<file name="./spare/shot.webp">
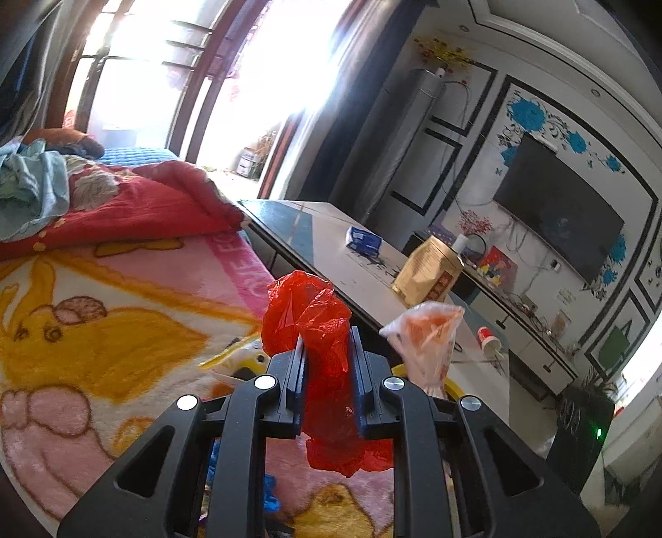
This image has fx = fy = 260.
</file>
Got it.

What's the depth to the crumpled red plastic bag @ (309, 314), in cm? 10.9
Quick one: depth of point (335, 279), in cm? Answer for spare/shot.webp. 80.9
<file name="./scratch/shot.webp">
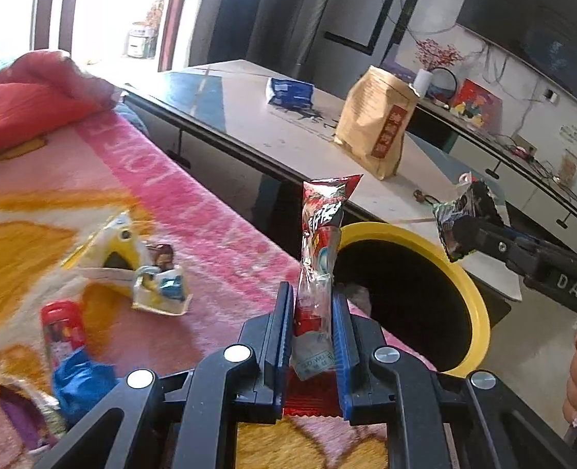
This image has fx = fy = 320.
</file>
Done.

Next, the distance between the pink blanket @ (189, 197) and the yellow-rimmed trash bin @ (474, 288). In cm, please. 43.1
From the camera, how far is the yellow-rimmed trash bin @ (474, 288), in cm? 43.2
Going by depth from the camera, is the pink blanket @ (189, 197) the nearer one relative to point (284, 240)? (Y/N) Y.
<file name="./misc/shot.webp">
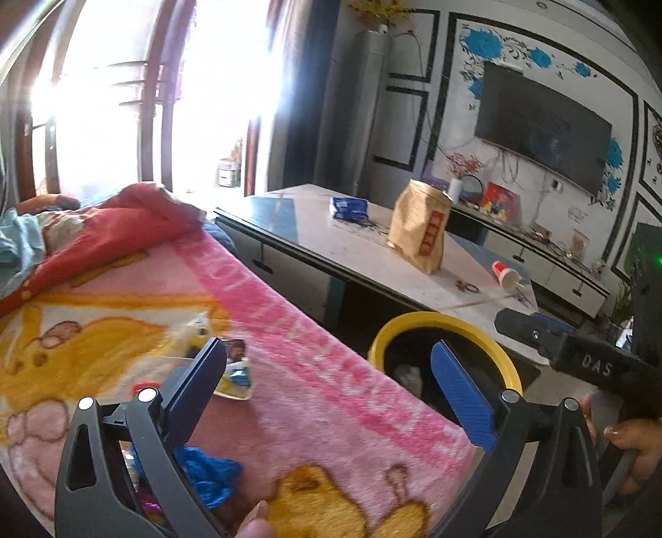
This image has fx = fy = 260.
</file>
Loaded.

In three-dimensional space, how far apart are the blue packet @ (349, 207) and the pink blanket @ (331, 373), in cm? 87.6
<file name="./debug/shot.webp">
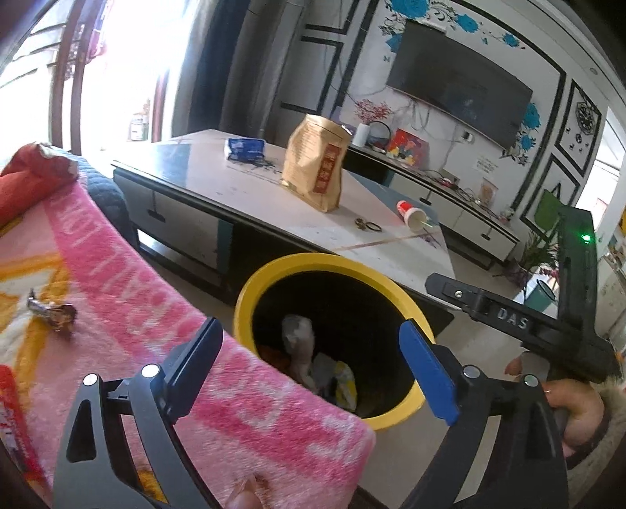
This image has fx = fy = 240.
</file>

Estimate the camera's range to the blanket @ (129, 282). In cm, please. 18.0
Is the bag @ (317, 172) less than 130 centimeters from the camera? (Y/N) Y.
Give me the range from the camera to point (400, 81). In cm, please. 152.1
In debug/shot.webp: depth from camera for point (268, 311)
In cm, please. 34.2
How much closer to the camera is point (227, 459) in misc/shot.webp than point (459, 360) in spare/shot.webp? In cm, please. 57.1
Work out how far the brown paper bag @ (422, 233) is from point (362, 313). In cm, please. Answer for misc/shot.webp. 29.9
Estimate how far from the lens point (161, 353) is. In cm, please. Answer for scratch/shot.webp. 20.8
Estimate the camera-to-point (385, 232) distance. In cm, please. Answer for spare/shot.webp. 253.4
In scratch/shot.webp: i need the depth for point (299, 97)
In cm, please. 99.3
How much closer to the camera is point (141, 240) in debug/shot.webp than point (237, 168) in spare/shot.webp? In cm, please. 186.8
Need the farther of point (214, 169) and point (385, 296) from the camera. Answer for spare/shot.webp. point (214, 169)
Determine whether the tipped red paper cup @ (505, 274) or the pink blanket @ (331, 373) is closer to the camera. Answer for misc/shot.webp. pink blanket
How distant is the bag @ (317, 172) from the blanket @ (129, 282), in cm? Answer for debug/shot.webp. 55.3
